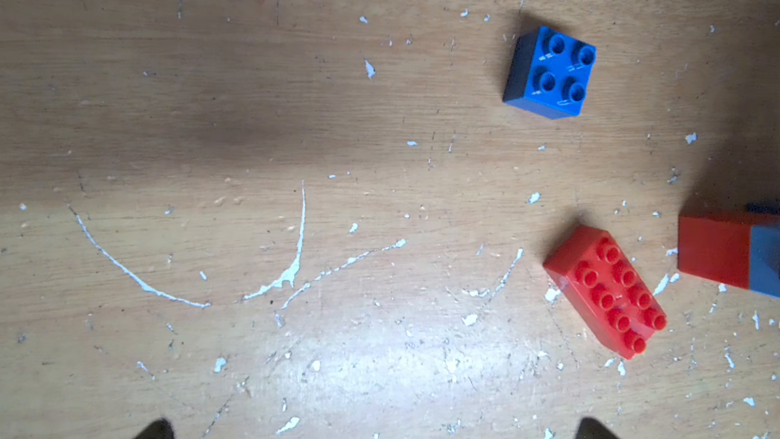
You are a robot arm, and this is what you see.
In the left-right direction, the red block at 590,268 is displaced from the claw by 119 millimeters right.
Ignoring sideways offset, the dark blue square lego brick at 546,87 is ahead of the fingertips along the tool axis by 133 millimeters.
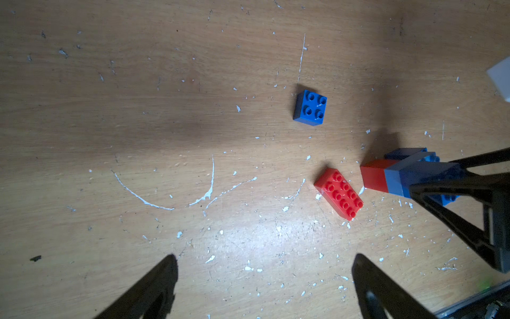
In the left-right direction, the dark blue square lego brick at 310,102 is displaced from the claw by 64 millimeters right.
Ignoring sideways offset, the red block at 332,185 is ahead of the fingertips along the tool axis by 130 millimeters.
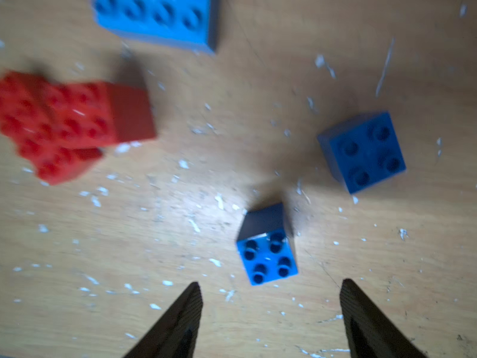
In the left-right direction, the red-orange square brick at 102,112 is displaced from the claw by 88 millimeters left.
Ignoring sideways offset, the red-orange square brick at 102,112 is ahead of the fingertips along the tool axis by 47 millimeters.
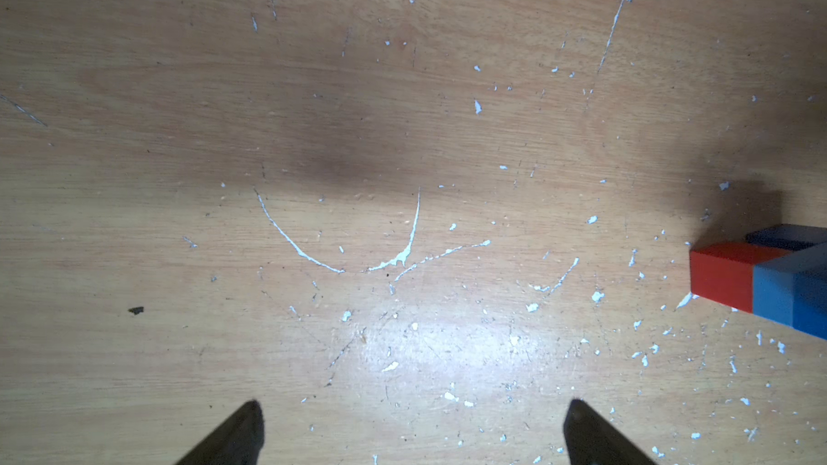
In the left-right direction, the red block at 720,265 is displaced from the claw by 222 millimeters right.
Ignoring sideways offset, the red block at 720,265 is ahead of the fingertips along the tool axis by 120 millimeters.
